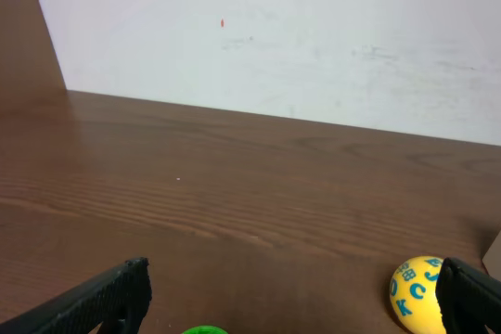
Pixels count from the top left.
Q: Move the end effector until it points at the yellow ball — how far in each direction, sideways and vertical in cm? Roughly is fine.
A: 9 to the right and 12 down
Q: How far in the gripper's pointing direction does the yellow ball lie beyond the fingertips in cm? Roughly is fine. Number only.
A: 9
